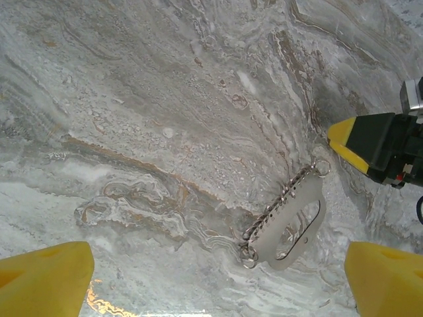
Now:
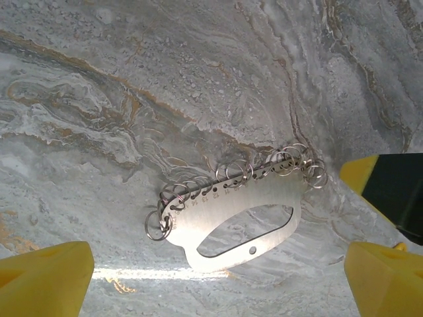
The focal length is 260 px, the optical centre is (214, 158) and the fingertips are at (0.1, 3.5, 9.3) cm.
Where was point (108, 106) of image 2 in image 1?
[167, 196]
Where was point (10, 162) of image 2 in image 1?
[100, 242]
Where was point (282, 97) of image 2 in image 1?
[283, 178]
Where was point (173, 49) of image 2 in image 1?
[211, 151]
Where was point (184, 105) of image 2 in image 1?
[217, 191]
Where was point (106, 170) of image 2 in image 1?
[163, 242]
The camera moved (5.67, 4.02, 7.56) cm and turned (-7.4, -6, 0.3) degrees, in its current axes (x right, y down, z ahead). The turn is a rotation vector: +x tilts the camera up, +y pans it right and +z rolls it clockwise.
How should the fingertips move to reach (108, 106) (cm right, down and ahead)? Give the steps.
In image 1: (167, 196)
Lens distortion: small
Without the rotation = (167, 196) rotated by (7.4, 6, -0.3) degrees = (195, 162)
Shift in x = 195 - 108 = 87 px
Pixels from centre = 195 - 214 = -19 px
Depth = (focal length * move right - pixels from centre * move ahead) / shift = (260 * 5.67 - (-19) * 7.56) / 87 = (1474.2 - (-143.64)) / 87 = 1617.84 / 87 = 18.6 cm
Right of the camera = (x - centre x) * depth / focal length = (108 - 214) * 18.6 / 260 = -7.6 cm
Down from the camera = (y - centre y) * depth / focal length = (106 - 158) * 18.6 / 260 = -3.7 cm
From the fingertips = (right, down, depth) - fingertips = (-7.6, -3.7, 18.6) - (0.1, 3.5, 9.3) = (-7.7, -7.2, 9.3) cm
Would closing now pinch that exact spot? no
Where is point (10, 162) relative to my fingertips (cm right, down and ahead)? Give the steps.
In image 1: (100, 242)
Lens distortion: small
Without the rotation = (100, 242) rotated by (7.4, 6, -0.3) degrees = (134, 204)
Shift in x = 134 - 10 = 124 px
Pixels from centre = 134 - 214 = -80 px
Depth = (focal length * move right - pixels from centre * move ahead) / shift = (260 * 5.67 - (-80) * 7.56) / 124 = (1474.2 - (-604.8)) / 124 = 2079 / 124 = 16.8 cm
Right of the camera: about -13.4 cm
Down from the camera: about 0.3 cm
From the fingertips = (right, down, depth) - fingertips = (-13.4, 0.3, 16.8) - (0.1, 3.5, 9.3) = (-13.5, -3.2, 7.5) cm
Would closing now pinch that exact spot? no
